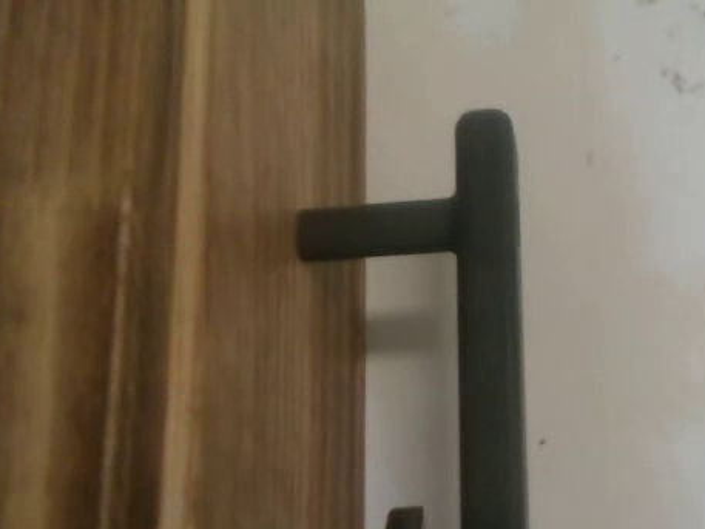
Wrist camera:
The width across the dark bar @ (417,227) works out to 13 mm.
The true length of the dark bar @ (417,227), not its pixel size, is 39 mm.
